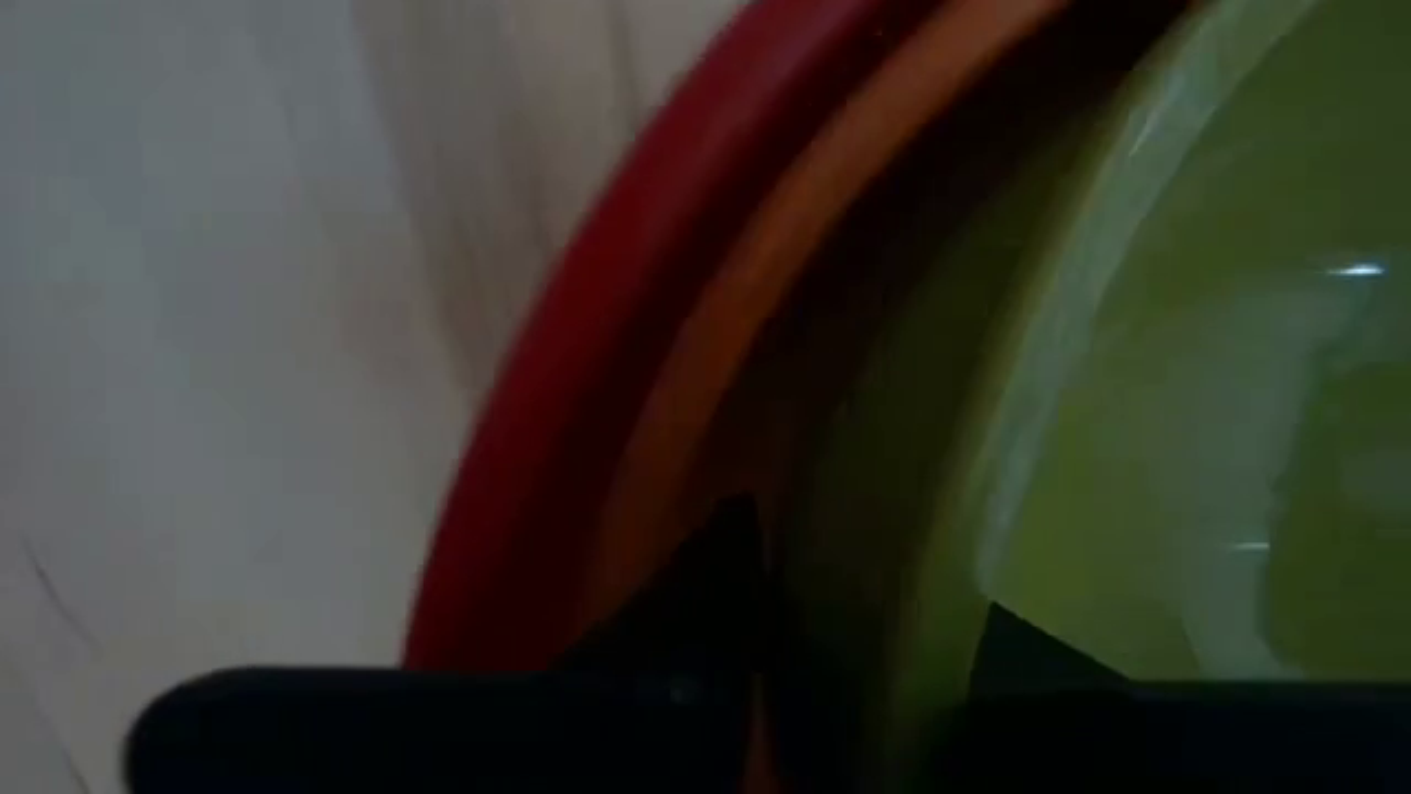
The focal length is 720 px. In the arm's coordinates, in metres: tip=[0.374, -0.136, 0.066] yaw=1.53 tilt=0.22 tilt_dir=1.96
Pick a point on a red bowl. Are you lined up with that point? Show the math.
Red bowl: pixel (673, 241)
Spot straight below the gripper: (697, 401)
Error right in the picture ≈ -0.018 m
Error up in the picture ≈ 0.043 m
Picture right, in the arm's axes = (cos(yaw), sin(yaw)) = (cos(1.53), sin(1.53)) = (0.041, 0.999)
Picture up, in the arm's axes = (-sin(yaw), cos(yaw)) = (-0.999, 0.041)
Move = error right · picture right + error up · picture up = -0.018 · (0.041, 0.999) + 0.043 · (-0.999, 0.041) = (-0.044, -0.016) m
Target = tip + move = (0.374, -0.136) + (-0.044, -0.016) = (0.330, -0.152) m
Length of the move = √((-0.044)² + (-0.016)²) = 0.047 m
Lined up (within 0.02 m)? 0.047 ≥ 0.02, so no
